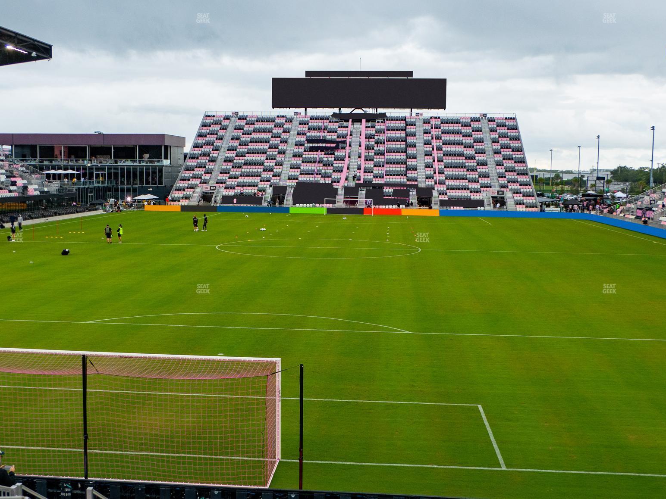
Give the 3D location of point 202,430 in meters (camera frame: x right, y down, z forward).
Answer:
(-2.56, 3.55, 13.14)

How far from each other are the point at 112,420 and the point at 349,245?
31.6 m

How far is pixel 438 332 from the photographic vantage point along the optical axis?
20.9 m

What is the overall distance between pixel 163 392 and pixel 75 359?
2.96 metres

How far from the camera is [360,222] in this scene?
66.2 meters

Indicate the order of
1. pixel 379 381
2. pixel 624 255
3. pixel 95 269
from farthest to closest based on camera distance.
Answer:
pixel 624 255 > pixel 95 269 > pixel 379 381

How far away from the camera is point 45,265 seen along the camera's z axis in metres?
33.2

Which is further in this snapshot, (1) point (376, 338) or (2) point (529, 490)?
(1) point (376, 338)

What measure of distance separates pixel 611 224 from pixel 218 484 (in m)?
63.9

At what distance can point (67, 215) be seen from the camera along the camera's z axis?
69.0 m

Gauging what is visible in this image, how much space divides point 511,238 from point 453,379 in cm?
3642

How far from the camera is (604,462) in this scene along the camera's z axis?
11937 millimetres

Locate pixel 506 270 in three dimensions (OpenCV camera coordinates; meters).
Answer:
(8.67, 1.05, 34.24)

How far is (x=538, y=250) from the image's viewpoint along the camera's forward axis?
43.4m

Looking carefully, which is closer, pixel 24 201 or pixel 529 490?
pixel 529 490

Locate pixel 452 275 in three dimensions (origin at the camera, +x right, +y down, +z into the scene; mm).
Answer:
(5666, 1239, 32311)

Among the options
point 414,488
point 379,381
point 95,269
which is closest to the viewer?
point 414,488

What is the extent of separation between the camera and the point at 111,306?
23585 mm

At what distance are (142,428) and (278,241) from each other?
33.3m

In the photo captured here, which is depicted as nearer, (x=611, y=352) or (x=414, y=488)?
(x=414, y=488)

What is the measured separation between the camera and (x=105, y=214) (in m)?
72.8

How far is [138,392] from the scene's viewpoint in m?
15.0

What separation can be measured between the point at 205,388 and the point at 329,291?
12.2 metres
